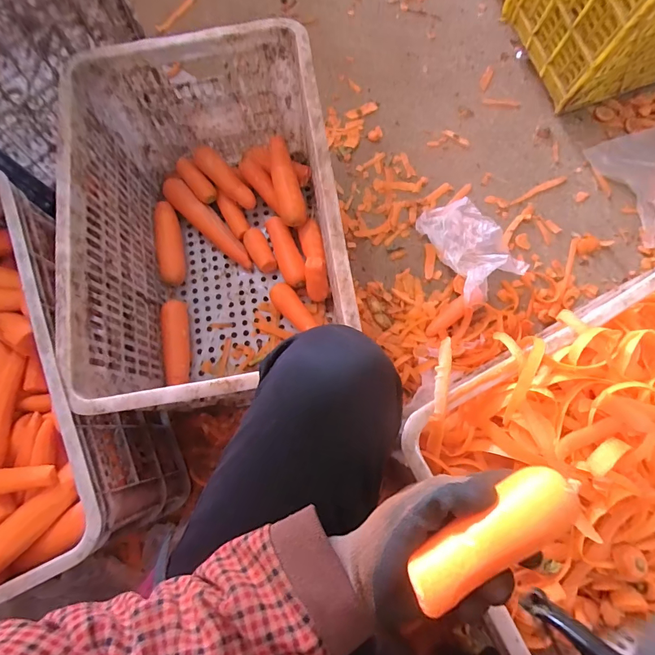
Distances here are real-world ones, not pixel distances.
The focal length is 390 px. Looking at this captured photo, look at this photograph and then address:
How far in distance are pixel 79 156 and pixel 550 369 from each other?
656mm

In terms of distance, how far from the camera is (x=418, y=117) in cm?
84.0

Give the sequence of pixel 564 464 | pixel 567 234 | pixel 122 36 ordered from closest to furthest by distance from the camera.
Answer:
pixel 564 464, pixel 122 36, pixel 567 234

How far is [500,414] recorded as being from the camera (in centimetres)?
44.1

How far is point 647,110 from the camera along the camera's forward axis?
82.3 cm

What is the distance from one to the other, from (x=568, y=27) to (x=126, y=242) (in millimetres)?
880

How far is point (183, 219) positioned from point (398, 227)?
42.2cm

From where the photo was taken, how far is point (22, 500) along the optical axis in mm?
476

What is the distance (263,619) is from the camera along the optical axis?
0.25 m

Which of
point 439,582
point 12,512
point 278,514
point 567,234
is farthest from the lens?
point 567,234

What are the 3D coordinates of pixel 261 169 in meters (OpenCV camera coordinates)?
(-0.121, -0.292, 0.723)

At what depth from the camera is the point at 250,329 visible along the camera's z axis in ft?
2.37

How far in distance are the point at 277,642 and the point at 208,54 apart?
2.309 feet

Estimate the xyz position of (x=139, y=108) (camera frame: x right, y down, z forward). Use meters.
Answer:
(-0.308, -0.358, 0.641)

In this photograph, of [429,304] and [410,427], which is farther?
[429,304]

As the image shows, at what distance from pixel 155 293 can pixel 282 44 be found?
1.457 feet

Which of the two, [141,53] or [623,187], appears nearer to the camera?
[141,53]

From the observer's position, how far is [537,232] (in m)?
0.77

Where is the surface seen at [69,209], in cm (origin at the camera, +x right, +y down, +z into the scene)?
(-32.8, -14.9, 49.7)

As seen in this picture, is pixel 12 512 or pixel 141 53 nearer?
pixel 12 512

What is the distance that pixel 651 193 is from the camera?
772mm

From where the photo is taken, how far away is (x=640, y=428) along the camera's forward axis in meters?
0.41

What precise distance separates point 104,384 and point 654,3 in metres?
0.96
